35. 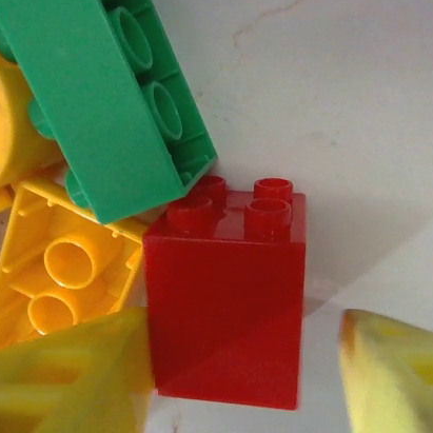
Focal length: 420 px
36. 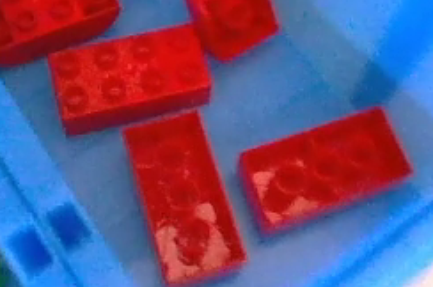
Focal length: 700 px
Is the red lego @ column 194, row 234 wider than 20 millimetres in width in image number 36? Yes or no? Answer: Yes
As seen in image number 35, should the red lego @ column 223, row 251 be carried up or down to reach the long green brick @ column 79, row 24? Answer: Up
